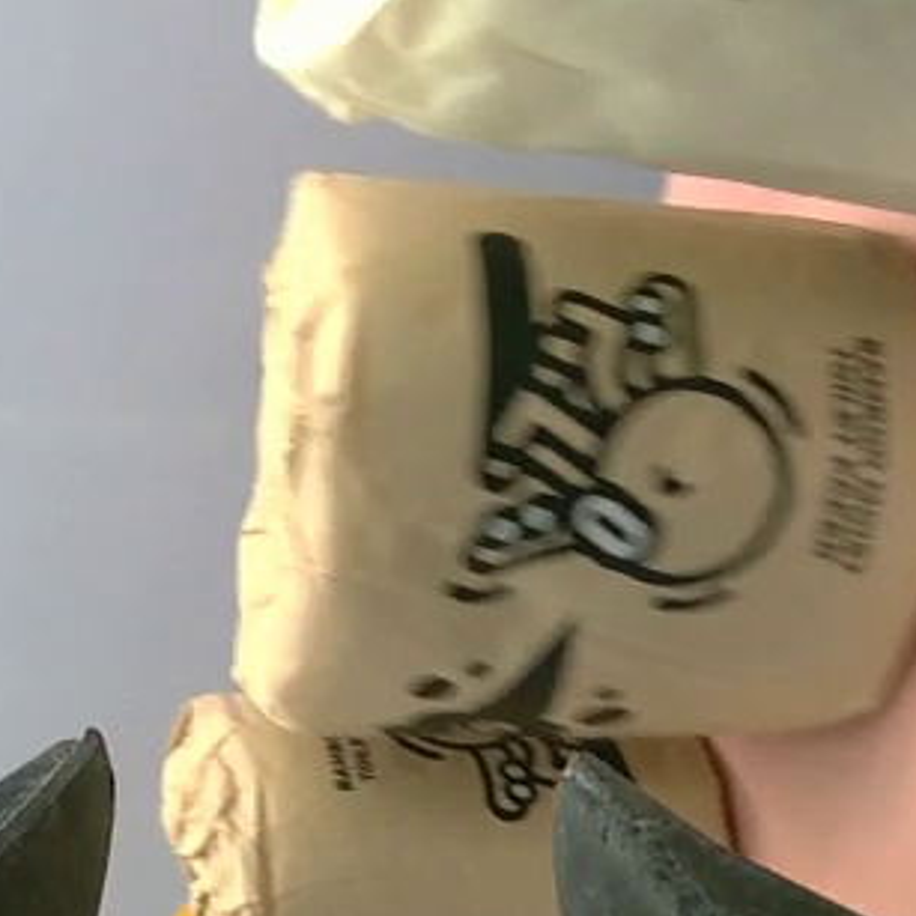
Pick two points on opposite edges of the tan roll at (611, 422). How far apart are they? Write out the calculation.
Physical size ~ 8.9 cm
Opposite edges: (582, 728), (632, 203)
Apparent size = sqrt((632 - 582)**2 + (728 - 203)**2) = 527 px
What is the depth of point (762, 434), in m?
0.184
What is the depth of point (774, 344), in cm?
18.5
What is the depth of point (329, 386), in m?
0.168
